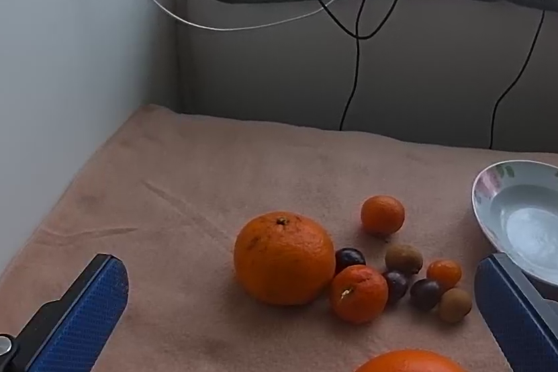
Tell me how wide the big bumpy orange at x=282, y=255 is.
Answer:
7.1 cm or so.
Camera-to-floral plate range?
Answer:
37.1 cm.
